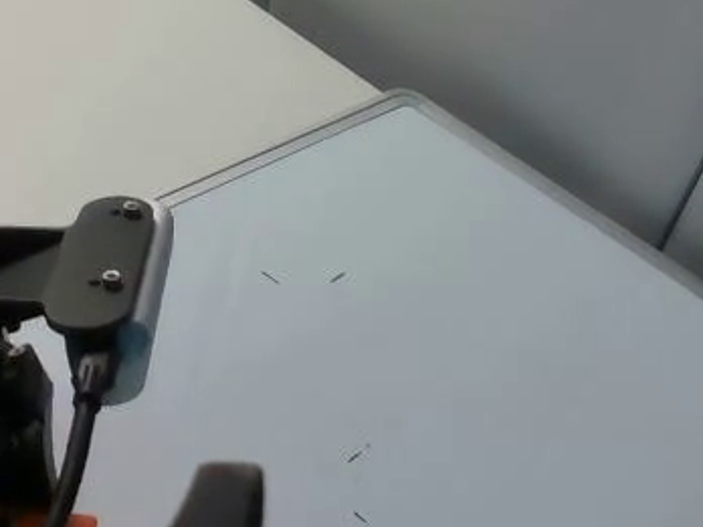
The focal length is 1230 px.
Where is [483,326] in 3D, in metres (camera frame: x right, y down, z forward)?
(0.077, 0.037, 0.731)

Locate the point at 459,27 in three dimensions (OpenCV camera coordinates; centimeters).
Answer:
(8.0, -17.6, 91.4)

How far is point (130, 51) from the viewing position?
884 millimetres

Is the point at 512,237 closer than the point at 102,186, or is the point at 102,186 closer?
the point at 102,186

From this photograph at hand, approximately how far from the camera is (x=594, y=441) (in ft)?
2.232

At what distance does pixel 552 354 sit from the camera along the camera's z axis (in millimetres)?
727

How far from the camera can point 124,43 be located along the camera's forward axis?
35.00 inches

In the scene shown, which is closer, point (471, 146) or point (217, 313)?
point (217, 313)

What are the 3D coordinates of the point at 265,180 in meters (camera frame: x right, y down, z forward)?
(-0.055, -0.054, 0.790)

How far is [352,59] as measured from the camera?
1.003m

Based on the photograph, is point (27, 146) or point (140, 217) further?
point (27, 146)

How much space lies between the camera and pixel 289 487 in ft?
1.984

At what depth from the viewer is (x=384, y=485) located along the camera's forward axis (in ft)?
2.036

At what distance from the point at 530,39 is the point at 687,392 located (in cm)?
28.1

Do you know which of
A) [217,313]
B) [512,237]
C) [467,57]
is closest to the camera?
[217,313]

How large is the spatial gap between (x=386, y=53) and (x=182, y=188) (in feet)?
0.899

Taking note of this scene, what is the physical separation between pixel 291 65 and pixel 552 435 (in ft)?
1.237

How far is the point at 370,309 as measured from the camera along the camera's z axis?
718mm

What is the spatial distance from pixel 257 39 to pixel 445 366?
0.357 m

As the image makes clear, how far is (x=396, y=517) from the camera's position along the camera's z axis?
607 millimetres

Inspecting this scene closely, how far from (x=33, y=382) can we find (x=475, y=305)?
389mm

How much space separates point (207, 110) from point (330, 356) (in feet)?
0.812

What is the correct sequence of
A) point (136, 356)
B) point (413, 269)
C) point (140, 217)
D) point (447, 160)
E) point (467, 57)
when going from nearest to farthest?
point (136, 356) < point (140, 217) < point (413, 269) < point (447, 160) < point (467, 57)
